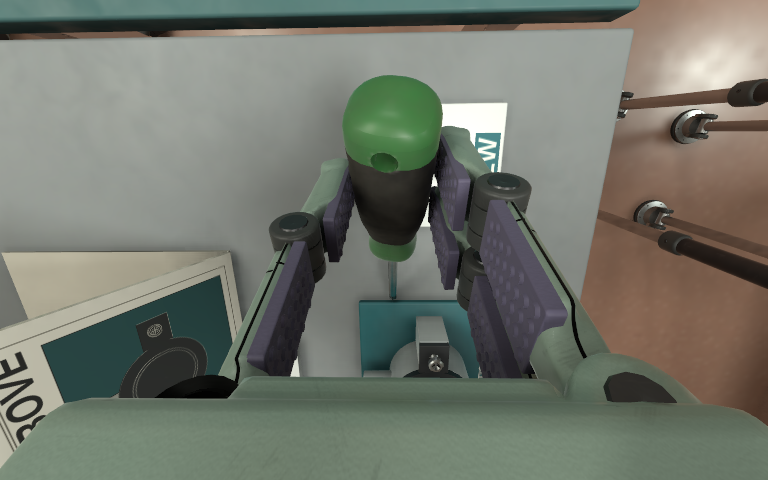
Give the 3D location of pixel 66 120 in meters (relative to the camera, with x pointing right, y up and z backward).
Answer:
(-0.233, 0.088, -0.239)

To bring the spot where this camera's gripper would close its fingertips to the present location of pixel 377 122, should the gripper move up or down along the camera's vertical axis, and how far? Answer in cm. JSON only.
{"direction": "up", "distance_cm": 1.7}

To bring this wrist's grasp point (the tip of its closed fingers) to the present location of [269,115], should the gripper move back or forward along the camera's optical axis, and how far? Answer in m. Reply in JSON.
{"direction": "forward", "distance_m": 0.106}

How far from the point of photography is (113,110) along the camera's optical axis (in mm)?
236

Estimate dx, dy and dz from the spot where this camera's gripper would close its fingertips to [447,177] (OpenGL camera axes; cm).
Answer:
(1.7, 0.4, 2.2)

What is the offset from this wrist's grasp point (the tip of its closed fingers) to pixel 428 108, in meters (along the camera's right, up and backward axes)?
(0.010, 0.023, 0.031)

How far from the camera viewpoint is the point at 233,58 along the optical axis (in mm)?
224

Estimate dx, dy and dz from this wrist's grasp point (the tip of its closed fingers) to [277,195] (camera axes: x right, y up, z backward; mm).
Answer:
(-86, 18, -124)

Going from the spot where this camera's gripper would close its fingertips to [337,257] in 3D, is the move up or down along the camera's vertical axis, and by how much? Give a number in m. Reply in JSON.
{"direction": "down", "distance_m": 0.023}

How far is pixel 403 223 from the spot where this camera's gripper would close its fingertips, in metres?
0.012

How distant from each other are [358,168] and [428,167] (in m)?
0.023

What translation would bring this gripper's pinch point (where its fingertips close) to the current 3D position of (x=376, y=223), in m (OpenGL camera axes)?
(-0.007, -0.010, -0.010)

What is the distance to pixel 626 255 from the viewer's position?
1108mm

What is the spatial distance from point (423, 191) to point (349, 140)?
3.4 cm

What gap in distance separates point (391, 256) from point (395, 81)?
92mm

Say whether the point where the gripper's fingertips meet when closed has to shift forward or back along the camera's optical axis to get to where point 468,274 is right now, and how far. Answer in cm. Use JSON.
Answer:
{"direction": "back", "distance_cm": 2.7}

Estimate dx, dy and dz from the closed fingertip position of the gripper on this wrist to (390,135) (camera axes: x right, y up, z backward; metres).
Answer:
(-0.002, 0.014, 0.035)

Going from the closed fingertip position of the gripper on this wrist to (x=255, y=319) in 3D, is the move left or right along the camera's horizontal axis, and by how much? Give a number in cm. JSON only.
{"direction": "left", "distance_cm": 3.1}

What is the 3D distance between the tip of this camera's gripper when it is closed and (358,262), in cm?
14.7

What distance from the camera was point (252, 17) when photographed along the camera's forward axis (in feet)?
0.715
